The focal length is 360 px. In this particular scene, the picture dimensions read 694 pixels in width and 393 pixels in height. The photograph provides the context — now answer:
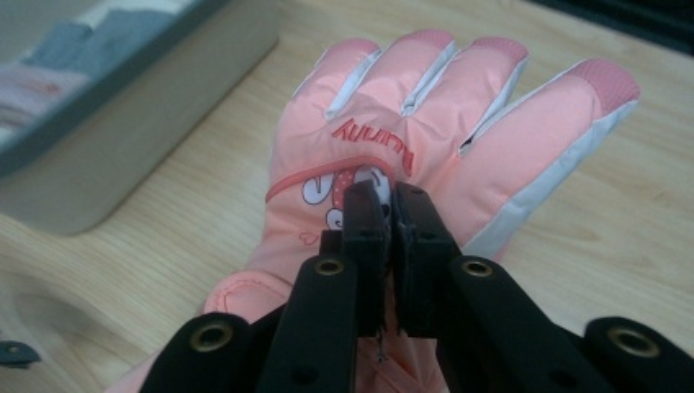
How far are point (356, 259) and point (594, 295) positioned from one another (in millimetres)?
222

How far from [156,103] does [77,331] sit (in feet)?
0.462

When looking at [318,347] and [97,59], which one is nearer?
[318,347]

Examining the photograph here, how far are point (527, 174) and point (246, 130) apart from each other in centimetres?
21.6

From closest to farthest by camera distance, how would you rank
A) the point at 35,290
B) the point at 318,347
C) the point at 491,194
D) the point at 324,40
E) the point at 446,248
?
the point at 318,347, the point at 446,248, the point at 491,194, the point at 35,290, the point at 324,40

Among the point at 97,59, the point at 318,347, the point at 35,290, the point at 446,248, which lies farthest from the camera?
the point at 97,59

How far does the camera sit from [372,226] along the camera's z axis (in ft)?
0.266

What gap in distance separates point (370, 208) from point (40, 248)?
242mm

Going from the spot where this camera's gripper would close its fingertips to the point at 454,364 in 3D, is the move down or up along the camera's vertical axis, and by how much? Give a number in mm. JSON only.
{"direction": "down", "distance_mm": 27}

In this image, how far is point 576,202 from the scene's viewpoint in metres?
0.260

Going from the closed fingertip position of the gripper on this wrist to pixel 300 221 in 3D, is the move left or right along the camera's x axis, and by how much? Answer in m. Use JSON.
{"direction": "left", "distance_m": 0.026}

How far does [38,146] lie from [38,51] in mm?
174

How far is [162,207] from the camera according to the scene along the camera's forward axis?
241 millimetres

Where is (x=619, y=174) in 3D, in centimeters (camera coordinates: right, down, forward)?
(21.2, -1.7, 27.4)

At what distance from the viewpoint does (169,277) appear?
21.8cm

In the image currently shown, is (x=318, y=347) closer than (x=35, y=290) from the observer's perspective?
Yes

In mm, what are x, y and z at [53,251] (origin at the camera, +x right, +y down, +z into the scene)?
(-185, 35, 222)

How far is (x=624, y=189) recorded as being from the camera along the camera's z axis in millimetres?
267

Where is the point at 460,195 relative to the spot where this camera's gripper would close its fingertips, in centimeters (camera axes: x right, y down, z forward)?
(3.0, -0.7, 1.0)

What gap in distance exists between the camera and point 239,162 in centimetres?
26.1

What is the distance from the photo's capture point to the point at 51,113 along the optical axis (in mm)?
165

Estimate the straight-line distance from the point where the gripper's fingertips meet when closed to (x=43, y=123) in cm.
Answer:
16.2

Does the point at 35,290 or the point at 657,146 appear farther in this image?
the point at 657,146

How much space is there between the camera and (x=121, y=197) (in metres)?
0.236

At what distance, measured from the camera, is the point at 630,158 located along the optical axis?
28.3 centimetres

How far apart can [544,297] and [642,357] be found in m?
0.195

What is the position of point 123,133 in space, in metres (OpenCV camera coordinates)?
(-0.132, -0.037, 0.209)
